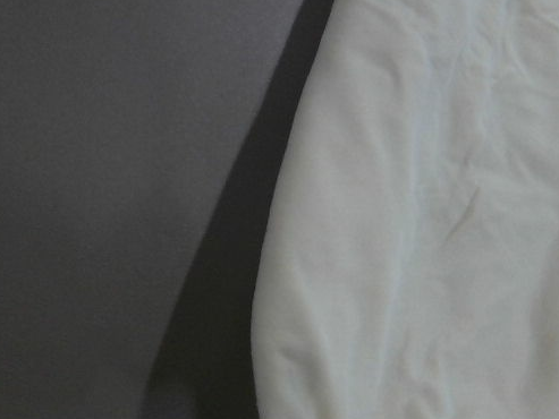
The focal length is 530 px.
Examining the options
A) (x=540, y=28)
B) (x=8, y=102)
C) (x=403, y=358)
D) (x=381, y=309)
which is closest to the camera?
(x=8, y=102)

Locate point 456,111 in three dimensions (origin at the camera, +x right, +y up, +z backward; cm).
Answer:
(6.7, 3.7, -20.1)

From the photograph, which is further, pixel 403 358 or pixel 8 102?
pixel 403 358

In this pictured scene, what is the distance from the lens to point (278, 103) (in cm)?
17.3

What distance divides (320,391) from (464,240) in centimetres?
9.5

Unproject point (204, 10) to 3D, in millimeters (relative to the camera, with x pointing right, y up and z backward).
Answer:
(-23, 61, -162)

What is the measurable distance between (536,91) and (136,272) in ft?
0.58

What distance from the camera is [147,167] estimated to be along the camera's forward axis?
154 millimetres

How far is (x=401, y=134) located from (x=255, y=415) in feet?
0.35

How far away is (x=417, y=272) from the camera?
0.19 meters

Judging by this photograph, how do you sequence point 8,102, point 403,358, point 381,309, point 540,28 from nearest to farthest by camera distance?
point 8,102 < point 381,309 < point 403,358 < point 540,28

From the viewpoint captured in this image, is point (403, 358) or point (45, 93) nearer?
point (45, 93)

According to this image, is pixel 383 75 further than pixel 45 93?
Yes

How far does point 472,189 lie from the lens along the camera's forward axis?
0.21 meters

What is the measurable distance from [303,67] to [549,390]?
17.3cm

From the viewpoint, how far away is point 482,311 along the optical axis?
210 millimetres

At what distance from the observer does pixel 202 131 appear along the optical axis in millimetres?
162

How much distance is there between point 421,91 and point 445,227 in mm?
52

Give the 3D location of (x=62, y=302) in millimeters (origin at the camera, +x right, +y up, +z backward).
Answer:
(-59, -26, -144)

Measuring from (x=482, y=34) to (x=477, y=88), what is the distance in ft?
0.07

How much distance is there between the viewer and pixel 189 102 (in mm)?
160

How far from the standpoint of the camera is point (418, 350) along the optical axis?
0.19m

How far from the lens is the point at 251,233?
0.17 m
